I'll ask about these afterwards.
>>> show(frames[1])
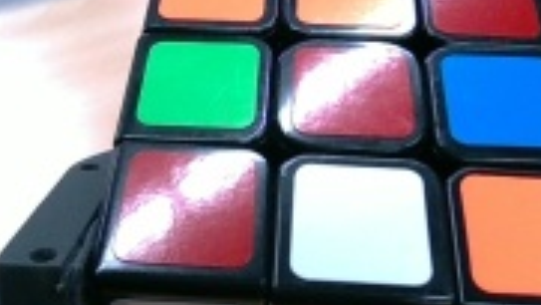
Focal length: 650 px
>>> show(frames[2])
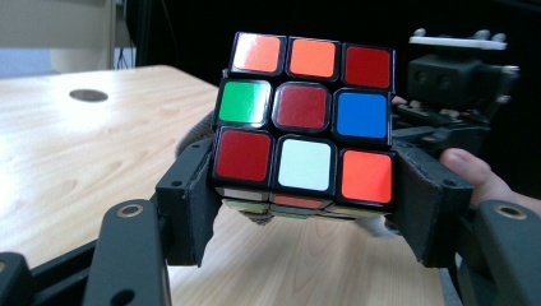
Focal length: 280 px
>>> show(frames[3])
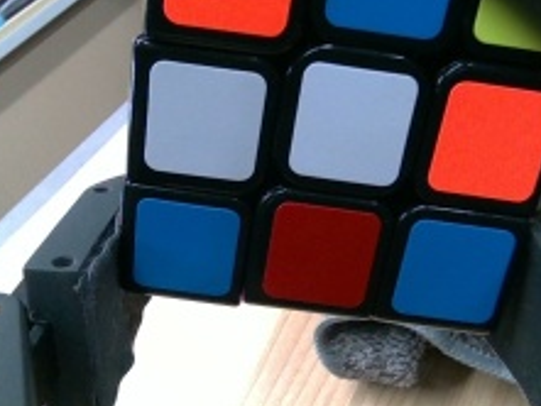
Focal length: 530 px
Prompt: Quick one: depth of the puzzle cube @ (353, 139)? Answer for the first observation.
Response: Its depth is about 7.9 cm.

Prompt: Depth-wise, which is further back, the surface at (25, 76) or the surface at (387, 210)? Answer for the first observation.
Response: The surface at (25, 76) is further.

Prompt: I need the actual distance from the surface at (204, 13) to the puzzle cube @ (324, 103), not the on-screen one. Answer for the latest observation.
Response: Around 2.1 cm.

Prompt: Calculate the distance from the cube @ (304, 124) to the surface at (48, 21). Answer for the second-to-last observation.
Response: Around 177.8 cm, point to point.

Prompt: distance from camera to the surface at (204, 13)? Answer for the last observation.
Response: About 7.2 cm.

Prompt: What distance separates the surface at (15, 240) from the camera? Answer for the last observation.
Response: That's 47.4 cm.

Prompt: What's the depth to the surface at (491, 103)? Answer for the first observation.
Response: The camera is 8.2 cm from the surface at (491, 103).

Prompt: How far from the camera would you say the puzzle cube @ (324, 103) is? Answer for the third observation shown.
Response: I'd estimate 7.6 cm.

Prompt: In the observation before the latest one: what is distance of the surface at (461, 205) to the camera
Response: I'd estimate 6.5 cm.

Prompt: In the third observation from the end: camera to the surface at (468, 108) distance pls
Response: About 8.2 cm.

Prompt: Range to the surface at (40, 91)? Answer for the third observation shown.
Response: Depth: 157.7 cm.

